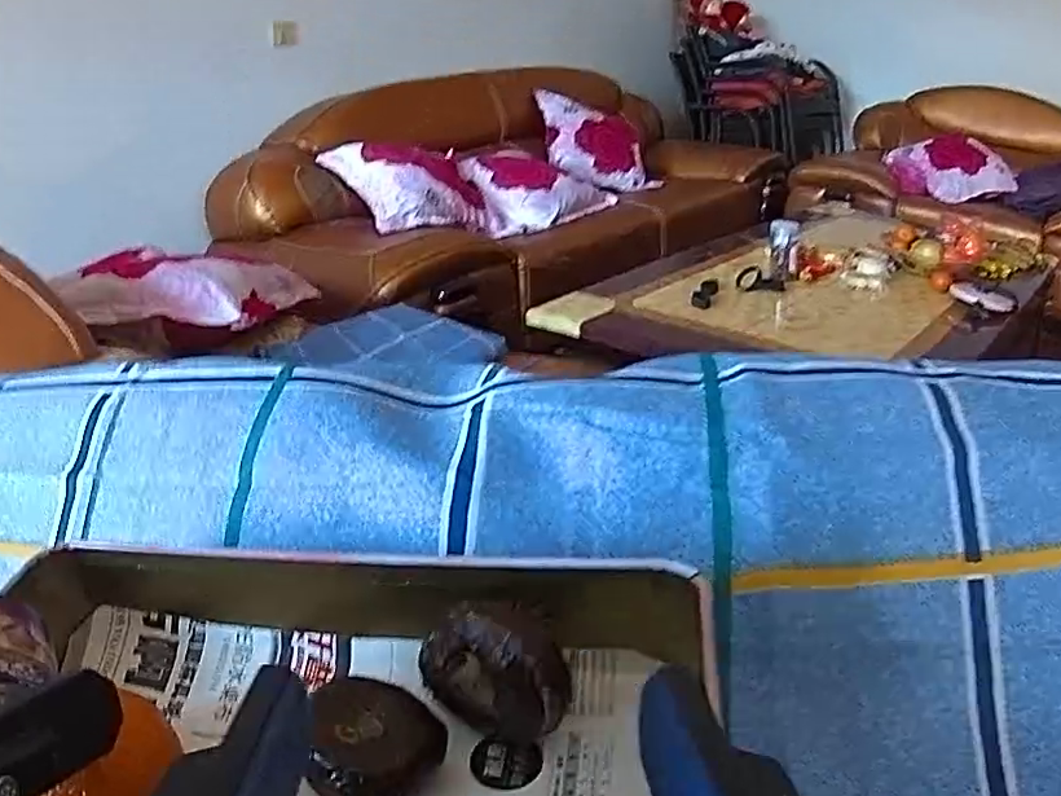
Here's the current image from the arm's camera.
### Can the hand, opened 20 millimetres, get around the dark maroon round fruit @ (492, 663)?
no

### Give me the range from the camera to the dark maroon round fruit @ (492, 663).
Its depth is about 19.2 centimetres.

